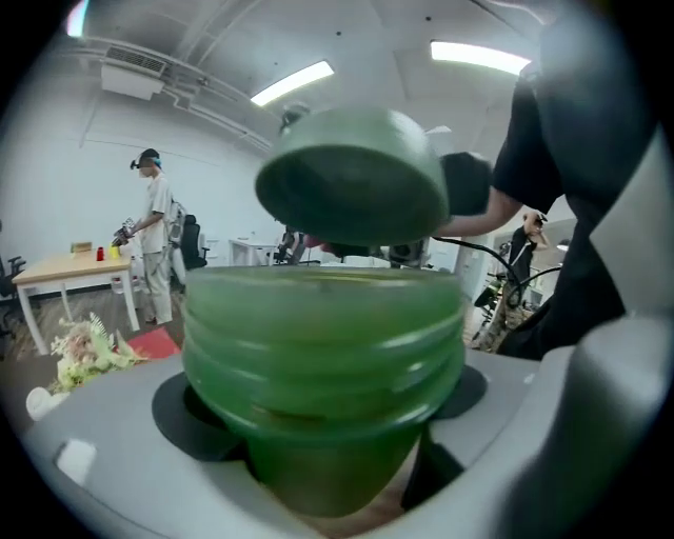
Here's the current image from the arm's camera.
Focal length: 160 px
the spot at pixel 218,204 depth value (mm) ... 2617
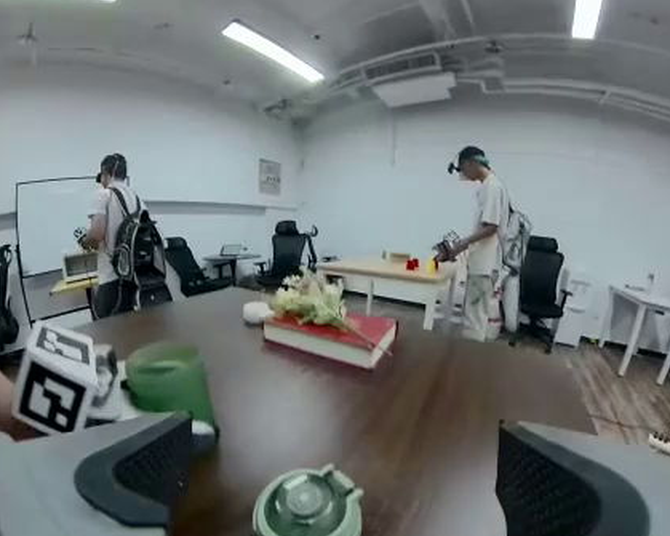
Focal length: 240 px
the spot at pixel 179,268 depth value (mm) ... 2754
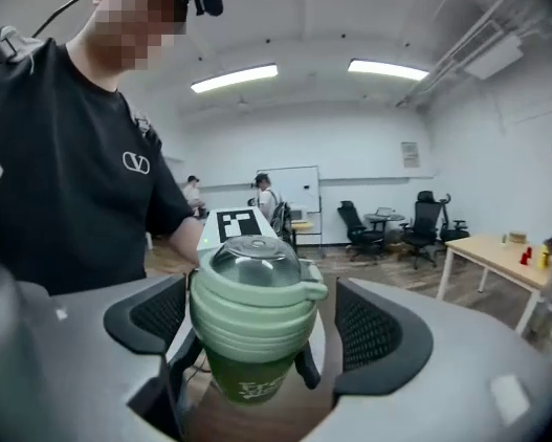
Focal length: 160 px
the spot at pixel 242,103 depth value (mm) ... 2396
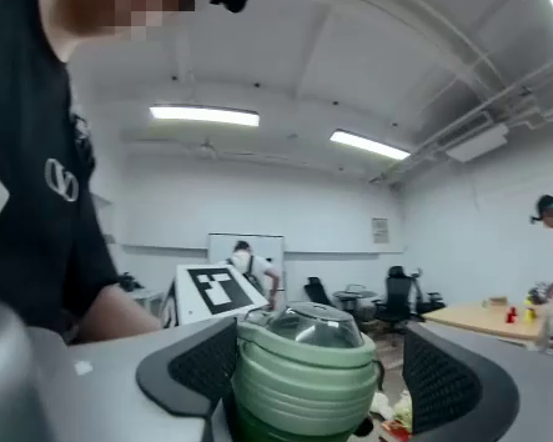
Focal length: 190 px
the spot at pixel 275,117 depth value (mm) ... 2787
